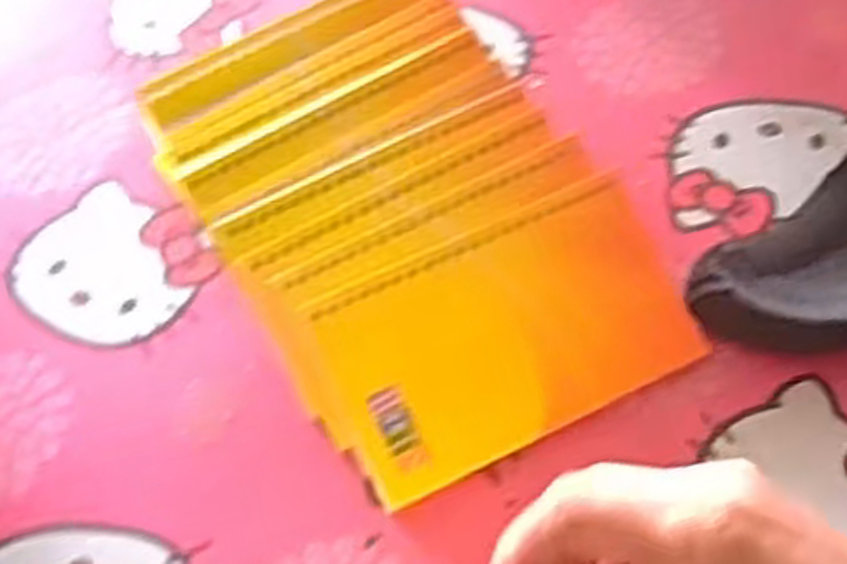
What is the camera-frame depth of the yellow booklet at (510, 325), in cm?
42.7
